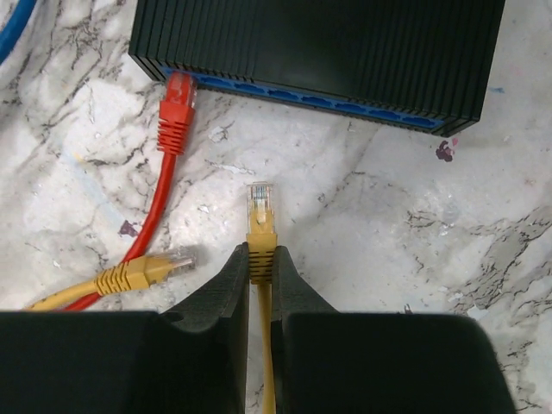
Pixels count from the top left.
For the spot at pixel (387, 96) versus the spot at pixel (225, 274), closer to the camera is the spot at pixel (225, 274).
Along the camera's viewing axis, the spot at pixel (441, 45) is 12.8 centimetres out.
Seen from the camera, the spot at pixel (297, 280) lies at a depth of 10.3 centimetres.
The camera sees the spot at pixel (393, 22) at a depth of 12.9 centimetres.
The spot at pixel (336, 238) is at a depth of 15.8 centimetres.
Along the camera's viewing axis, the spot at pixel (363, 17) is 12.9 centimetres out.
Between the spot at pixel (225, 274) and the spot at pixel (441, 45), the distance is 11.7 centimetres.
